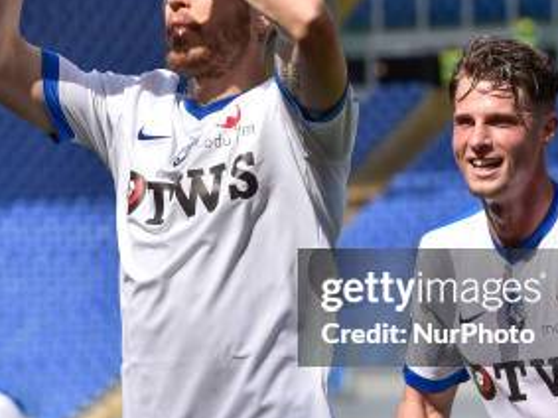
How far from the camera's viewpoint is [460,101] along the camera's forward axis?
26.5ft

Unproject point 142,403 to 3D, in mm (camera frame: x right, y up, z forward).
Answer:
(-255, -364, 7683)

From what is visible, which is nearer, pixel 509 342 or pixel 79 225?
pixel 509 342

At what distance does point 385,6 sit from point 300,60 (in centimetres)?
3138

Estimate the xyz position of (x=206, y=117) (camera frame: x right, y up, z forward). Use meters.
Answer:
(-0.14, 0.17, 7.77)

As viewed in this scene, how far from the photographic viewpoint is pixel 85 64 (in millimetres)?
37492

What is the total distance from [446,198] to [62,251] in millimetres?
3471

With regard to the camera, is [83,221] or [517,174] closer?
[517,174]

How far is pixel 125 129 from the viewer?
8.05 m

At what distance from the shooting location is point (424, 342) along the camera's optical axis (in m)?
8.44

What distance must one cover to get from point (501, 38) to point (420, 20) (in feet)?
99.2

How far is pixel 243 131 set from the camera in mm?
7621

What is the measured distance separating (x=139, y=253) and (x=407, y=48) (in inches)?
1201

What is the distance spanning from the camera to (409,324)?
8.58 metres

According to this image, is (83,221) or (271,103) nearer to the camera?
(271,103)

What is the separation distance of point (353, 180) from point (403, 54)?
2568 millimetres

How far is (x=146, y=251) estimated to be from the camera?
7.67m

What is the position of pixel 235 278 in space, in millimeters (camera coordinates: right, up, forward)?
(-80, -128, 7525)

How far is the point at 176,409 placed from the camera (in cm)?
756

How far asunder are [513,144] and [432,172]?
89.8 feet

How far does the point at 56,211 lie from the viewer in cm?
3631
